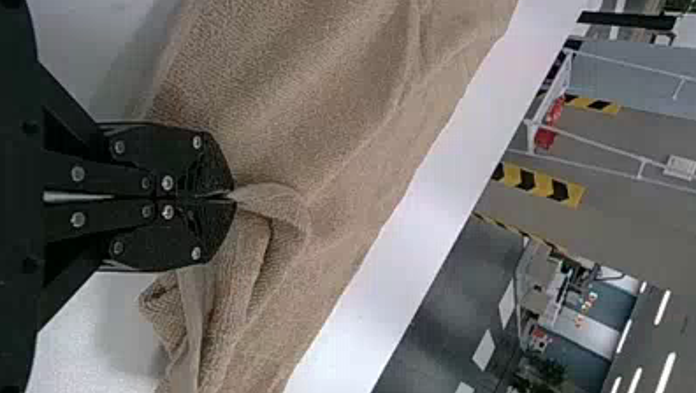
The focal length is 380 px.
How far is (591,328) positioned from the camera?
11668 millimetres

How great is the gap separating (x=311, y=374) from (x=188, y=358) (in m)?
0.185

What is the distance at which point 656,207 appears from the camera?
6.119 feet

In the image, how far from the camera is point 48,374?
0.713 ft

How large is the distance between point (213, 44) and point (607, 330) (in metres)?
14.482

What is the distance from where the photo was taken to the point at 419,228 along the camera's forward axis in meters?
0.477

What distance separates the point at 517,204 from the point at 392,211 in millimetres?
2363

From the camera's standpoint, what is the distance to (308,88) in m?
0.256

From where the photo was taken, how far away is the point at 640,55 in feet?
7.503

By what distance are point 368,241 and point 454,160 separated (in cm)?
18.9

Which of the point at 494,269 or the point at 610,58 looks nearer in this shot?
the point at 610,58

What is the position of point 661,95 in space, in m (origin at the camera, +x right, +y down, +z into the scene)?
(1.791, -0.578, 2.086)

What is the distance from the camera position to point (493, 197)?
259.9cm

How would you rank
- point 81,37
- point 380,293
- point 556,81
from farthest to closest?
point 556,81 > point 380,293 > point 81,37

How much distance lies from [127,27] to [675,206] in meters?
2.401

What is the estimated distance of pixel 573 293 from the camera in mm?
10498

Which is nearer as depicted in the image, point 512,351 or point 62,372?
point 62,372

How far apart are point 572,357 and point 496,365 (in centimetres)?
532.4

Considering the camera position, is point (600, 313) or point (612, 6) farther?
point (600, 313)

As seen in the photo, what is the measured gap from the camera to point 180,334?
0.809 ft

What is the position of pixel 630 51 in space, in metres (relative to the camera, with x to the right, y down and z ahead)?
(1.787, -0.919, 2.322)

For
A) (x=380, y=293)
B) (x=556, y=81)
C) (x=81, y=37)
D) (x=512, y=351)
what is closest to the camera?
(x=81, y=37)

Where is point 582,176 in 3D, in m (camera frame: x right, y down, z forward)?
(1.317, -0.114, 2.077)
